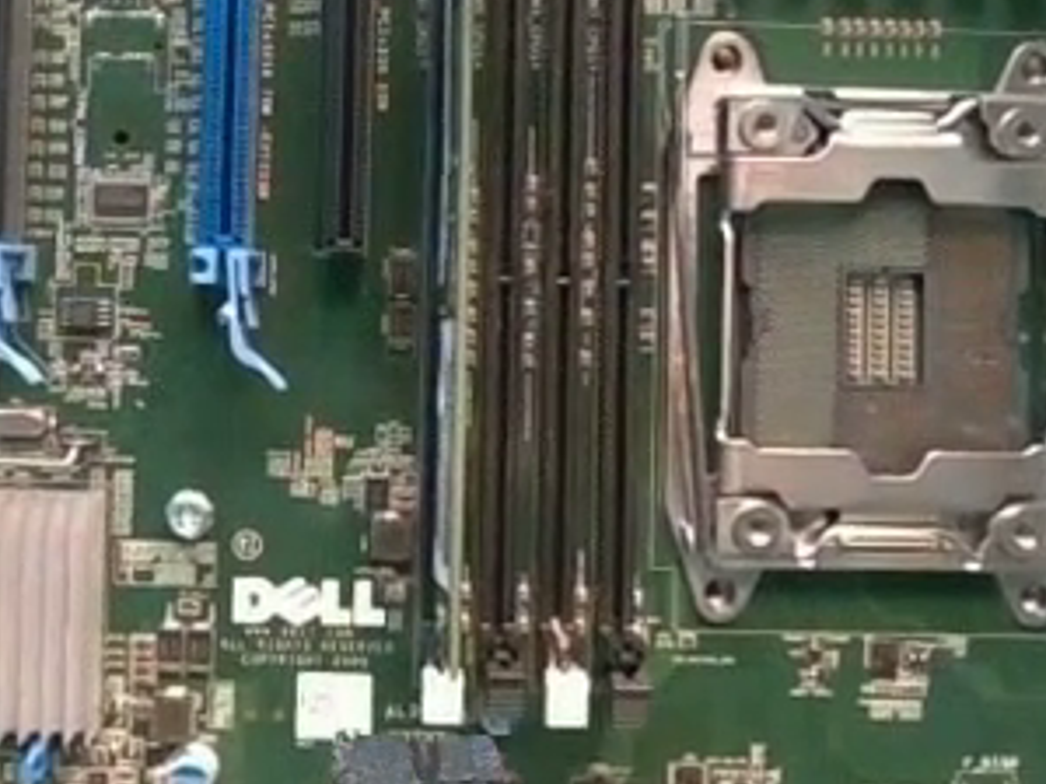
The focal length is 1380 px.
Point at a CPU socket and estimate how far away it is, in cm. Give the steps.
Location: (886, 344)
Endpoints: (882, 567), (887, 91)
Span in the image = sqrt((887 - 882)^2 + (567 - 91)^2) = 476 px
True span ≈ 8.4 cm
Distance = focal length * true span / span in the image = 1380 * 8.4 / 476 = 24.4 cm
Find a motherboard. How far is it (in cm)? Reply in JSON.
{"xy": [536, 134], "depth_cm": 24.5}
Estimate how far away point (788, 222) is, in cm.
24.4
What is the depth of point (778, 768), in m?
0.243
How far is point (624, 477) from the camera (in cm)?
24.1
